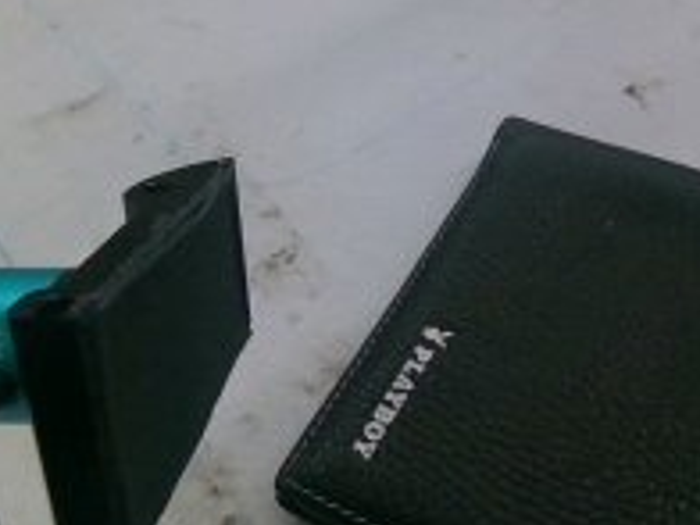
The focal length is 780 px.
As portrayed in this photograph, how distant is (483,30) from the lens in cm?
25.8

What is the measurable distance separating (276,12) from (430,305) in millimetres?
151

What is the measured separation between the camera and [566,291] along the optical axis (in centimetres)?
17.2

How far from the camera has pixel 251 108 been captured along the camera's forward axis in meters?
0.249

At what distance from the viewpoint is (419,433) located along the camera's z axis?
15.8 cm

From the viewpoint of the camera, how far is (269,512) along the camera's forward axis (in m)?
0.169

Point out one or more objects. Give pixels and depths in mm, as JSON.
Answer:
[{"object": "black wallet", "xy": [608, 366], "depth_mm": 159}]

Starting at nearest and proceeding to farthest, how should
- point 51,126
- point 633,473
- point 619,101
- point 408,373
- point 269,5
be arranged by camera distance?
point 633,473, point 408,373, point 619,101, point 51,126, point 269,5

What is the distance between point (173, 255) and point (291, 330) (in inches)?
4.38

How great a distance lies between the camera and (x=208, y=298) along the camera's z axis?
95 mm

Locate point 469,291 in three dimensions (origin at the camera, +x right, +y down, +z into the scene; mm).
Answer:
(28, 6, 177)

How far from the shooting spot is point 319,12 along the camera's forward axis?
0.908 ft

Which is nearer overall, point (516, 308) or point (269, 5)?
point (516, 308)

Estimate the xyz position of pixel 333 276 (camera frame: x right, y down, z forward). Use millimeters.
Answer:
(-3, 3, 204)

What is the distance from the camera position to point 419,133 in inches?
9.12

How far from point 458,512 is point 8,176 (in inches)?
6.76

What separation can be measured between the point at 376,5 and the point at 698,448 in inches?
7.56

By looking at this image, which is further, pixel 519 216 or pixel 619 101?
pixel 619 101
